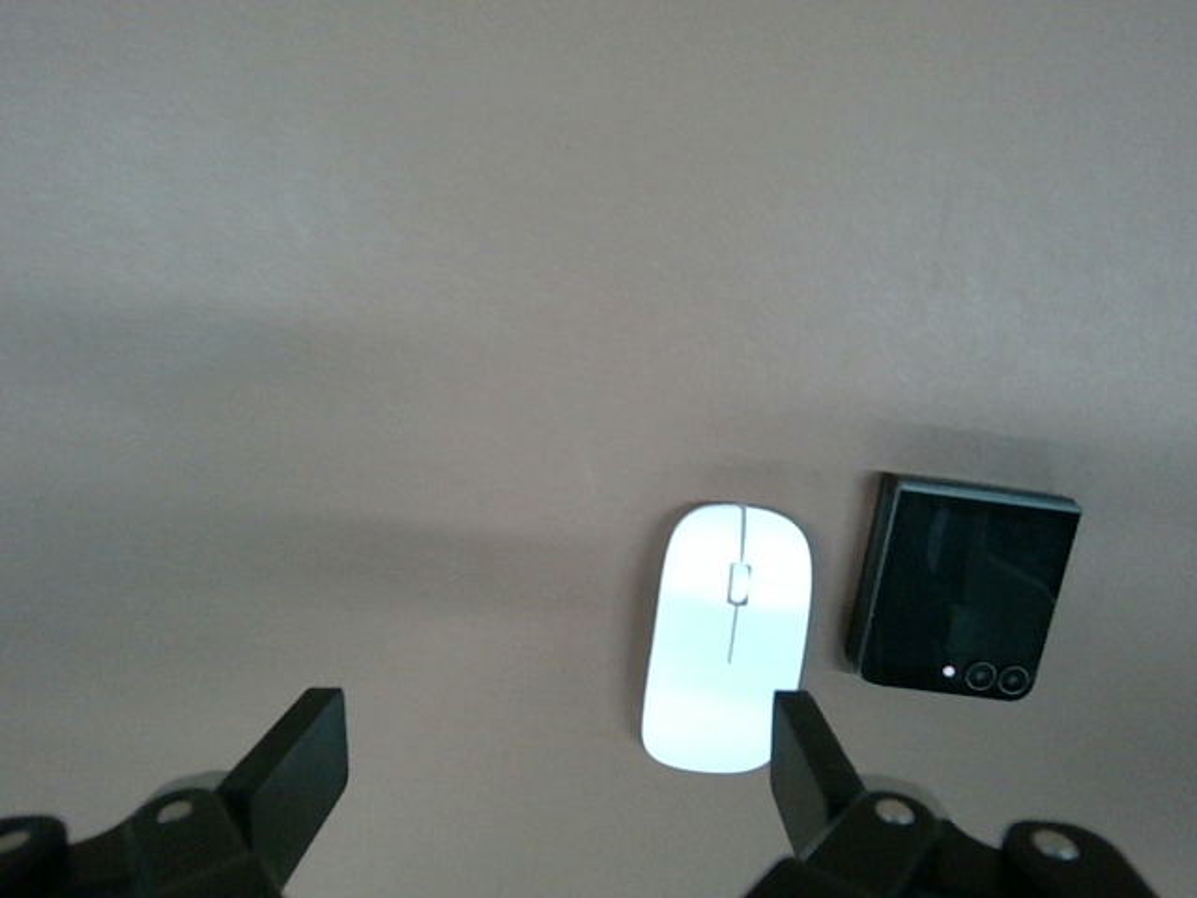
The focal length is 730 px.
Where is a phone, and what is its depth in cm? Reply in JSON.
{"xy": [964, 586], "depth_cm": 27.6}
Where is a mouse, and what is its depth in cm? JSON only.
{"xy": [728, 637], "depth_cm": 26.9}
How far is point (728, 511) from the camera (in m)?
0.272
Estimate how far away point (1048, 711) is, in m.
0.301
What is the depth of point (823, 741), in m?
0.129
